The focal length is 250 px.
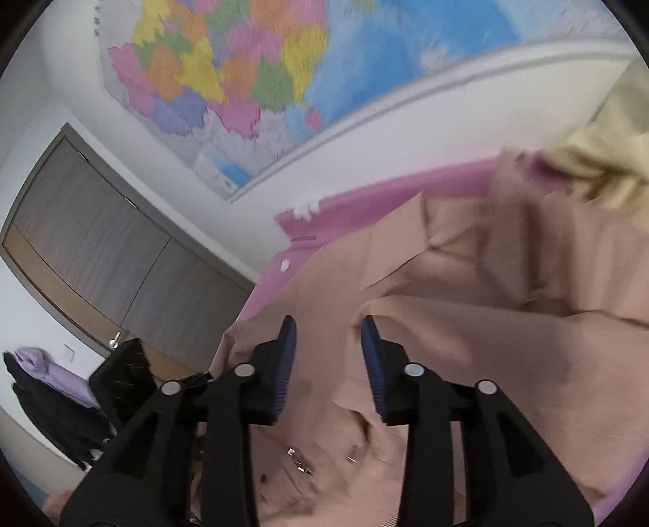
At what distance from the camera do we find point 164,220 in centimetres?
108.3

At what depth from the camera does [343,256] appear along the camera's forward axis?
0.983 ft

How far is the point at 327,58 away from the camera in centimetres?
20.0

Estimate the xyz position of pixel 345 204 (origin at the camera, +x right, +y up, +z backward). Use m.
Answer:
(0.034, 0.102, -0.402)

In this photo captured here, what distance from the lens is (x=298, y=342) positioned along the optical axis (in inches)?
10.88

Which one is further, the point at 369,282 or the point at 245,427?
the point at 369,282

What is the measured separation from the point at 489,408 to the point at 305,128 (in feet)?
1.189

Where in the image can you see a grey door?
(102, 251)

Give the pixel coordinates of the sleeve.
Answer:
(487, 337)

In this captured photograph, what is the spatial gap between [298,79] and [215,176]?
1.390ft

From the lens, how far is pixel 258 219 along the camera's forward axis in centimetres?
68.9

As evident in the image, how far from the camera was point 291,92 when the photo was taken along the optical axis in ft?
0.869

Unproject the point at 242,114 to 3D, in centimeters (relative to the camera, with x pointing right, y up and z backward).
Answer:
(-13.5, 24.9, -34.0)

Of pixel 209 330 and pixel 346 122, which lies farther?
pixel 209 330

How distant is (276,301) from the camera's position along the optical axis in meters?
0.320

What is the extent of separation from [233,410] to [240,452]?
15 mm

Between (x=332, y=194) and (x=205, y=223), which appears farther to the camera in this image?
(x=205, y=223)

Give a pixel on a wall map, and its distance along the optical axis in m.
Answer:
[252,73], 0.254 m

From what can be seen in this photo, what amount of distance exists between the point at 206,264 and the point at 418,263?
123.3 centimetres

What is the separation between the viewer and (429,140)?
0.240 metres
